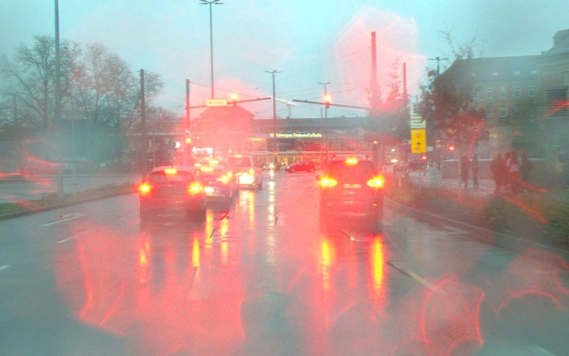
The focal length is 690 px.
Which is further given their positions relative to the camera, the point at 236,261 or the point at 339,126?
the point at 236,261

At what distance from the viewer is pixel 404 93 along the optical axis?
87.0 ft

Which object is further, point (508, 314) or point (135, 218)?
point (135, 218)

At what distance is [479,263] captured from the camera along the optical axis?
2598 cm

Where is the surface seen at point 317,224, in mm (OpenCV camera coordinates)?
(896, 1206, 18894)

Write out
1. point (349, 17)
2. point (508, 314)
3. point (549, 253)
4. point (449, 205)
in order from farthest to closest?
point (349, 17) > point (449, 205) > point (549, 253) > point (508, 314)

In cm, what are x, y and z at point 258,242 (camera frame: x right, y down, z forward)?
(-191, 453, 5157)

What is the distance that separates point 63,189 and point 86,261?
18729 mm

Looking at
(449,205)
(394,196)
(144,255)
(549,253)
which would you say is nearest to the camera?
(549,253)

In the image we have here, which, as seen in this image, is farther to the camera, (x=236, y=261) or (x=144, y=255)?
(x=236, y=261)

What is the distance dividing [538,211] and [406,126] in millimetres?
13426

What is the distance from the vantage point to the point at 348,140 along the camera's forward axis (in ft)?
88.1

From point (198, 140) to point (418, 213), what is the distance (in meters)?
27.7

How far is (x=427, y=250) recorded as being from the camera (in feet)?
87.3

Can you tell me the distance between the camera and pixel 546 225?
41.3ft

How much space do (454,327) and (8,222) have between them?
52.1 ft

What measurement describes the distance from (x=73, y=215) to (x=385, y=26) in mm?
13054

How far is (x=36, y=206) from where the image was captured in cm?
2499

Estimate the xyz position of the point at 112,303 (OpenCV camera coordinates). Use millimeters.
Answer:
(-1906, 1331, 7903)

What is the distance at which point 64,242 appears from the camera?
46.2 feet

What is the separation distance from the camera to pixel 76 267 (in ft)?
35.5

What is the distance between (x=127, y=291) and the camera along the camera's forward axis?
28.7 feet

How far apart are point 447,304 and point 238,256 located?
27.3 metres
